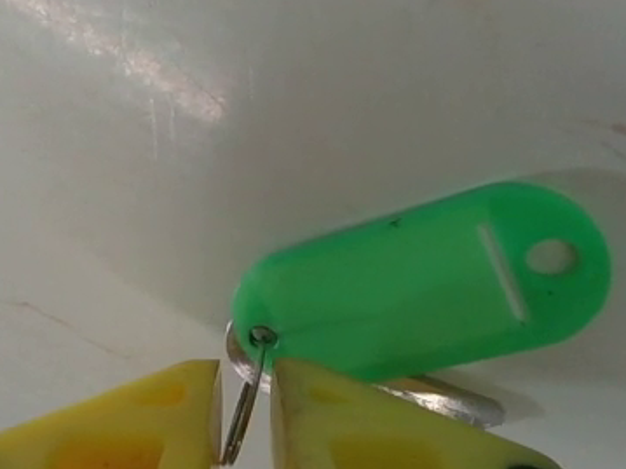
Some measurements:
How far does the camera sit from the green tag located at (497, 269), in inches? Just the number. 3.2
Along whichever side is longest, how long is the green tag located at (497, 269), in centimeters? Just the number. 4.8
